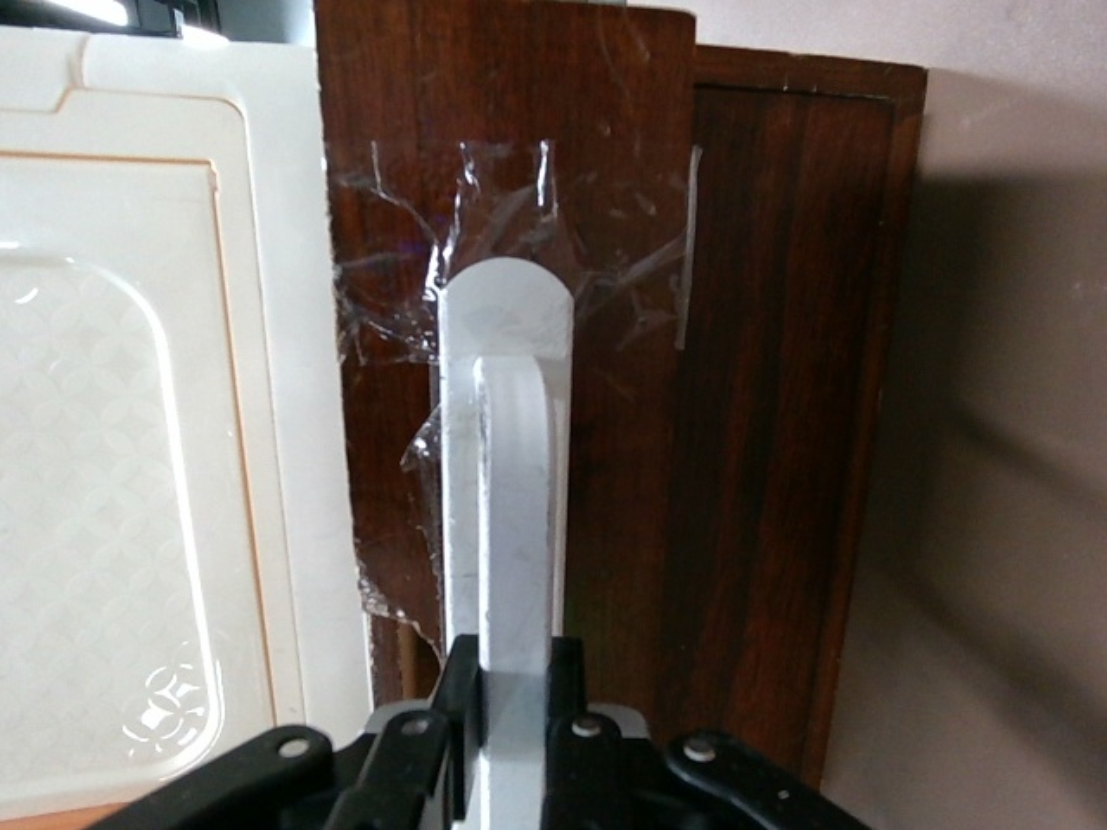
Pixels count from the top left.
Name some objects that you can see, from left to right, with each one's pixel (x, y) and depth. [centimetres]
white plastic panel: [179, 568], 26.0 cm
clear plastic tape: [620, 241], 15.5 cm
brown wooden door: [718, 481], 28.2 cm

